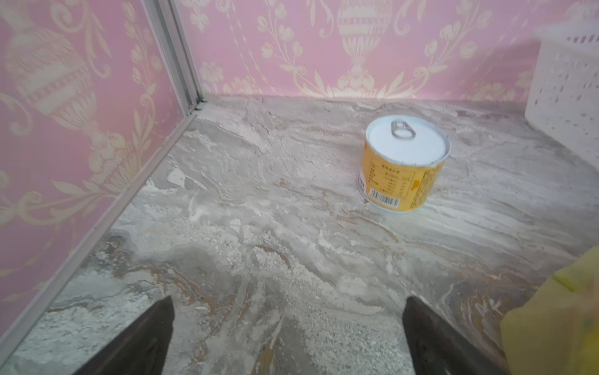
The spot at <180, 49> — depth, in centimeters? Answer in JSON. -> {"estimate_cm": 39.9}
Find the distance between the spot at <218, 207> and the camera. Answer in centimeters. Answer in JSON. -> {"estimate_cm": 25.9}
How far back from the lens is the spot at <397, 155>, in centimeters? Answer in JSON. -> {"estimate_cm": 21.7}
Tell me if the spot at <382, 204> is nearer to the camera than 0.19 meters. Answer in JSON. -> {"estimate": false}
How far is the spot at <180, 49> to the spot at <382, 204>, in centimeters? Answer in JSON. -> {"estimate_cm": 41.1}
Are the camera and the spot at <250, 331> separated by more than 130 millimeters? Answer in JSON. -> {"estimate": true}
